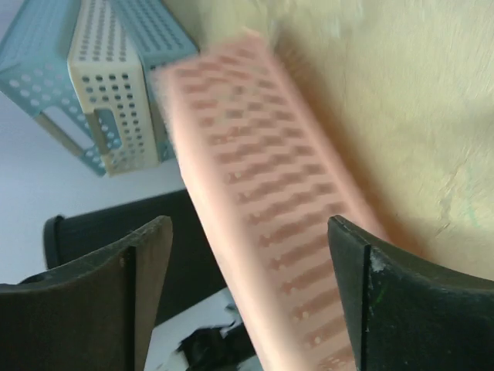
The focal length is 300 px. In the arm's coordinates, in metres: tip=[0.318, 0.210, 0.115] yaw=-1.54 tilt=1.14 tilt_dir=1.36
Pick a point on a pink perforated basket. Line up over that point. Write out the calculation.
Pink perforated basket: at (266, 179)
Going straight down, the gripper lands at: (404, 168)
Error right in the picture: about -0.041 m
Error up in the picture: about -0.013 m
Picture right, in the arm's axes = (cos(yaw), sin(yaw)) = (cos(-1.54), sin(-1.54)) = (0.031, -1.000)
Picture up, in the arm's axes = (-sin(yaw), cos(yaw)) = (1.000, 0.031)
Move = error right * picture right + error up * picture up = -0.041 * (0.031, -1.000) + (-0.013) * (1.000, 0.031) = (-0.014, 0.041) m
Target = tip + move = (0.318, 0.210) + (-0.014, 0.041) = (0.304, 0.251) m
Distance to move = sqrt((-0.014)^2 + 0.041^2) = 0.043 m
Lined up before moving (within 0.02 m)? 0.043 >= 0.02, so no
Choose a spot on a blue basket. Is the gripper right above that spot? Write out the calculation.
Blue basket: at (35, 46)
Going straight down, the gripper lands at: (404, 168)
Error right in the picture: about -0.372 m
Error up in the picture: about 0.014 m
Picture right, in the arm's axes = (cos(yaw), sin(yaw)) = (cos(-1.54), sin(-1.54)) = (0.031, -1.000)
Picture up, in the arm's axes = (-sin(yaw), cos(yaw)) = (1.000, 0.031)
Move = error right * picture right + error up * picture up = -0.372 * (0.031, -1.000) + 0.014 * (1.000, 0.031) = (0.002, 0.372) m
Target = tip + move = (0.318, 0.210) + (0.002, 0.372) = (0.320, 0.582) m
Distance to move = sqrt(0.002^2 + 0.372^2) = 0.372 m
Lined up (within 0.02 m)? 0.372 >= 0.02, so no
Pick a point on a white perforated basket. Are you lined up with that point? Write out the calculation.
White perforated basket: at (105, 69)
Going straight down, the gripper lands at: (404, 168)
Error right in the picture: about -0.329 m
Error up in the picture: about -0.011 m (as if seen from straight overhead; perspective puts the point's pixel above the landing spot)
Picture right, in the arm's axes = (cos(yaw), sin(yaw)) = (cos(-1.54), sin(-1.54)) = (0.031, -1.000)
Picture up, in the arm's axes = (-sin(yaw), cos(yaw)) = (1.000, 0.031)
Move = error right * picture right + error up * picture up = -0.329 * (0.031, -1.000) + (-0.011) * (1.000, 0.031) = (-0.021, 0.329) m
Target = tip + move = (0.318, 0.210) + (-0.021, 0.329) = (0.297, 0.539) m
Distance to move = sqrt((-0.021)^2 + 0.329^2) = 0.330 m
Lined up (within 0.02 m)? 0.330 >= 0.02, so no
